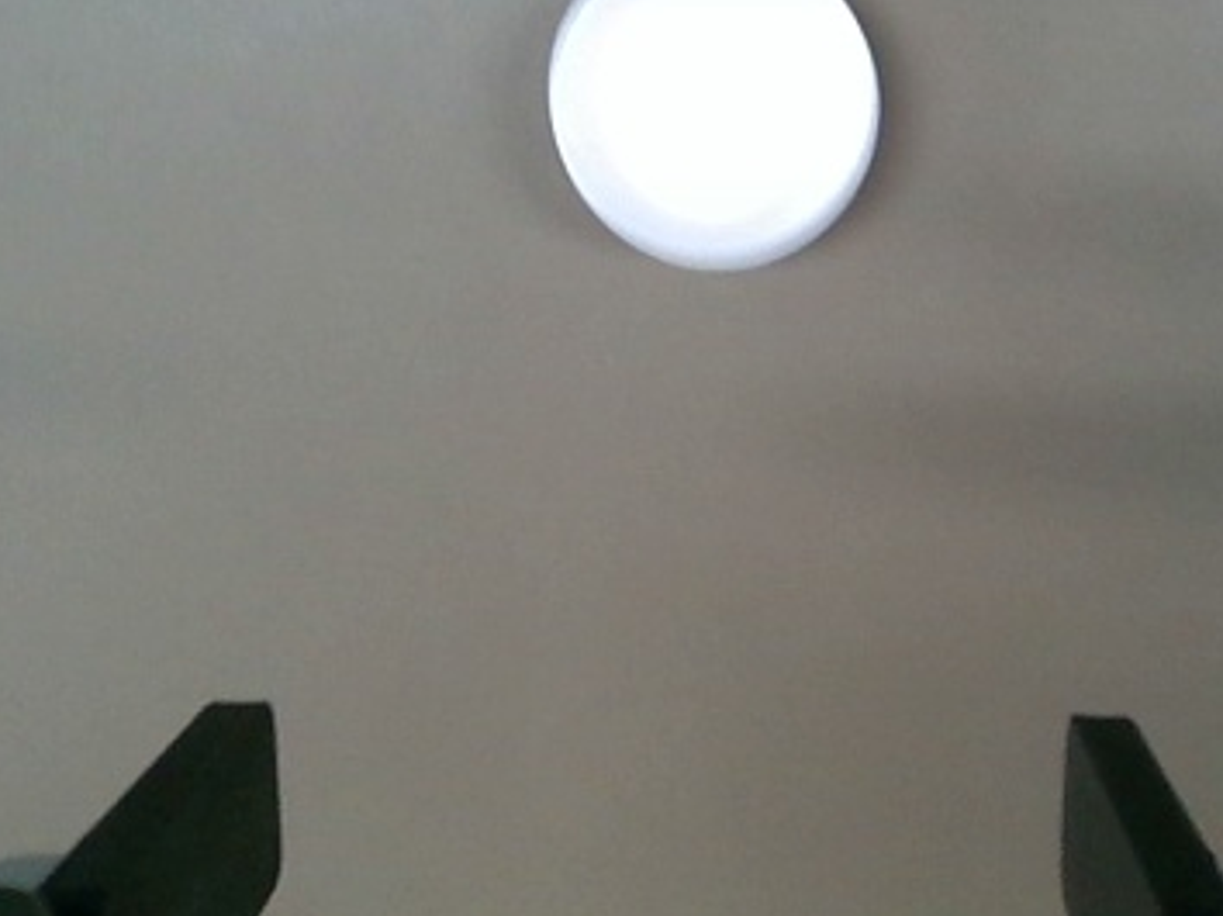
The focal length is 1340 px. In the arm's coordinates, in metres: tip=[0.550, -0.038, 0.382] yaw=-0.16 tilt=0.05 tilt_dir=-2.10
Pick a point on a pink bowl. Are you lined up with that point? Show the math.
Pink bowl: at (709, 98)
Going straight down, the gripper lands at: (750, 308)
Offset right in the image ≈ -0.014 m
Offset up in the image ≈ 0.085 m
Image right, in the arm's axes = (cos(yaw), sin(yaw)) = (cos(-0.16), sin(-0.16)) = (0.987, -0.159)
Image up, in the arm's axes = (-sin(yaw), cos(yaw)) = (0.159, 0.987)
Move = offset right × image right + offset up × image up = -0.014 × (0.987, -0.159) + 0.085 × (0.159, 0.987) = (0.000, 0.086) m
Goal = tip + move = (0.550, -0.038) + (0.000, 0.086) = (0.550, 0.048) m
Distance to move = √(0.000² + 0.086²) = 0.086 m
Lined up (within 0.02 m)? 0.086 ≥ 0.02, so no
